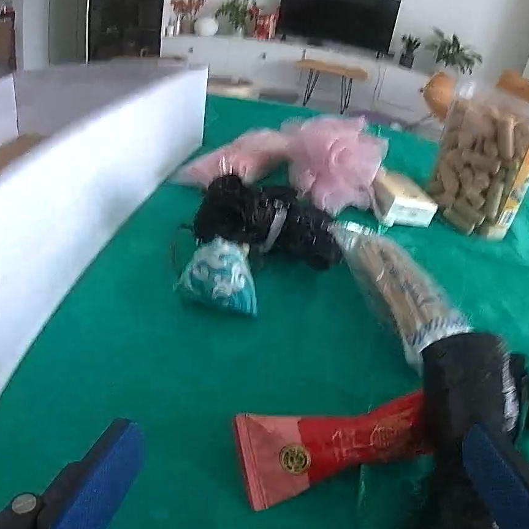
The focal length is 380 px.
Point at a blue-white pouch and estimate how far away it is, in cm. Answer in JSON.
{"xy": [218, 284], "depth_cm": 21.3}
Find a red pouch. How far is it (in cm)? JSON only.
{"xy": [327, 447], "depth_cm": 15.9}
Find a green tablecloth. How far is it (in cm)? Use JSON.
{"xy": [186, 382], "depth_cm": 19.3}
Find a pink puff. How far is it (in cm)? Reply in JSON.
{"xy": [333, 161], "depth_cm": 30.0}
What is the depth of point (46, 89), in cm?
34.3
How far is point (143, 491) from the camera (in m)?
0.148
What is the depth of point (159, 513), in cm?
14.2
